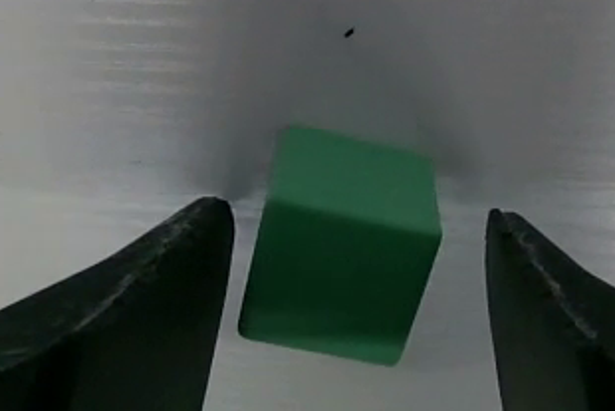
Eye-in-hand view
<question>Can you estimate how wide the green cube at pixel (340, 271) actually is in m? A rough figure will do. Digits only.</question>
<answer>0.03</answer>
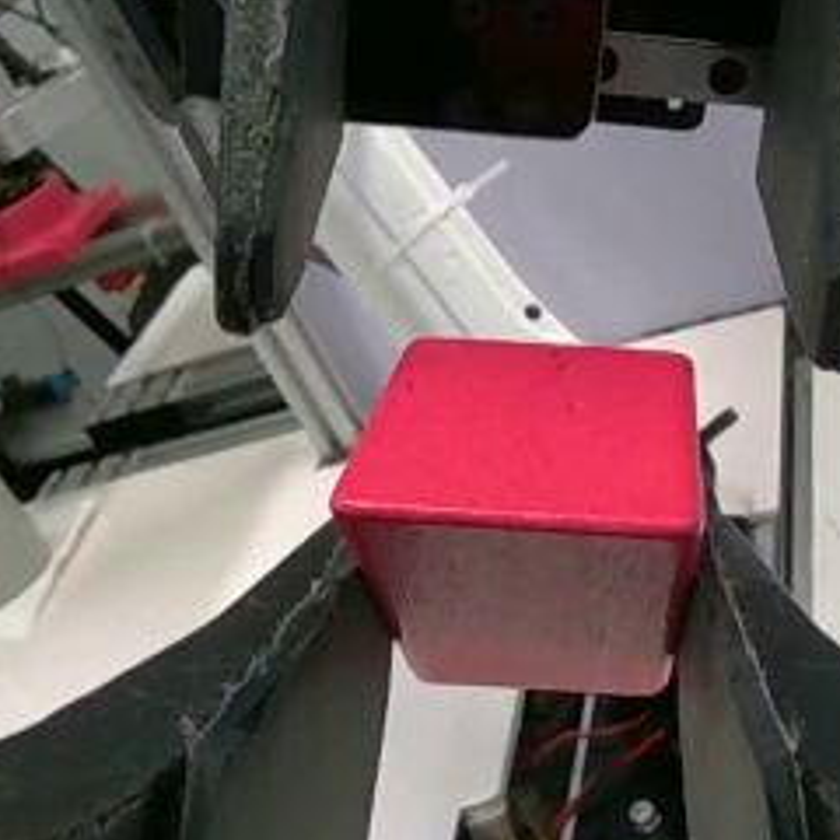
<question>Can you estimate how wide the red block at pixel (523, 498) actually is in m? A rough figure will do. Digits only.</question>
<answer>0.03</answer>
